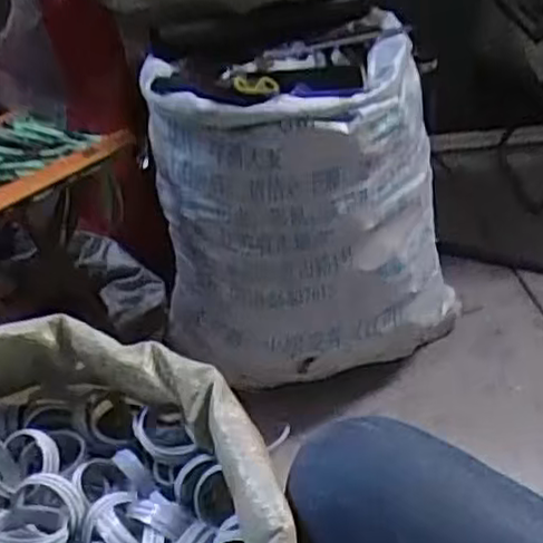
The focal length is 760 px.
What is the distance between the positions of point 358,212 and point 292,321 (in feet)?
0.632

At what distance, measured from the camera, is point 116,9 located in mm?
1225

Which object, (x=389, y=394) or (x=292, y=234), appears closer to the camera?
(x=292, y=234)

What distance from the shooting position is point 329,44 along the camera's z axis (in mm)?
1064

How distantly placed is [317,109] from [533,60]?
1.036 metres

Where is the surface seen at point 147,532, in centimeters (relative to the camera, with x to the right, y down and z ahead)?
(-9.2, 19.5, 56.2)

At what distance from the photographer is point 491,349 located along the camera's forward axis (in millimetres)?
1253

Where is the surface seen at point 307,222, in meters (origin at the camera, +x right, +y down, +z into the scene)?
(0.046, -0.063, 0.985)

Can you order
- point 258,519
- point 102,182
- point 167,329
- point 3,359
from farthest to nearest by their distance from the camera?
point 167,329, point 102,182, point 3,359, point 258,519

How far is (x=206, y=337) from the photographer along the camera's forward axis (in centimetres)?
112.4

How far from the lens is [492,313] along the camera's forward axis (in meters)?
1.317

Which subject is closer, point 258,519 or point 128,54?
point 258,519

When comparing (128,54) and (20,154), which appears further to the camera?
(128,54)

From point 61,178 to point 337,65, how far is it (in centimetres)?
39.7

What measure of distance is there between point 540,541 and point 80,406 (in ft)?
1.411

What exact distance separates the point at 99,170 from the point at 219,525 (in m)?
0.552

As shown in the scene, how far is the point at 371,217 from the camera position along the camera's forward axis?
100.9 cm

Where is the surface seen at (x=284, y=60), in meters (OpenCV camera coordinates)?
(0.019, -0.286, 1.047)

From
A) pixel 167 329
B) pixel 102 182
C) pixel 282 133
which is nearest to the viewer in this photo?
pixel 282 133

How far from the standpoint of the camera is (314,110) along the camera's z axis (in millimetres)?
928

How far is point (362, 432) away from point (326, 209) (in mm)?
499

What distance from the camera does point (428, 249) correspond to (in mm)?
1144

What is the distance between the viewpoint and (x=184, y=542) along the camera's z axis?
0.558 meters
